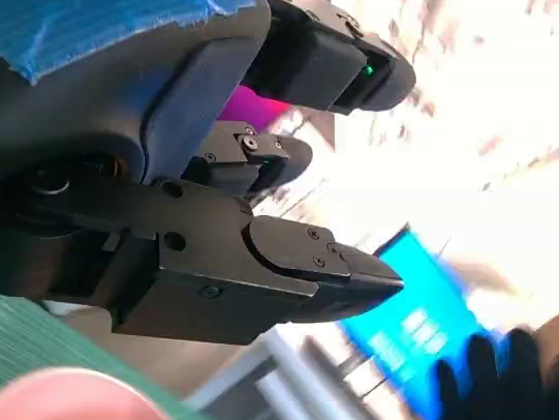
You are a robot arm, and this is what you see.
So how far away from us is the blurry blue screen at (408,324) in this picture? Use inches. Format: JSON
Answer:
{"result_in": 40.0}
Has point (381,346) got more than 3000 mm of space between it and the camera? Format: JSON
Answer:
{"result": false}
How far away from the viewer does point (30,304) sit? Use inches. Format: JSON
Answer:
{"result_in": 16.6}
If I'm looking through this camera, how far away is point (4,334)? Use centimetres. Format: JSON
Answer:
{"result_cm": 36.4}
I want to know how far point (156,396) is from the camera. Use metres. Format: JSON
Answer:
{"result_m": 0.486}
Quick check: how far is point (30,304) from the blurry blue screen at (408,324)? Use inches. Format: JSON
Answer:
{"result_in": 33.9}
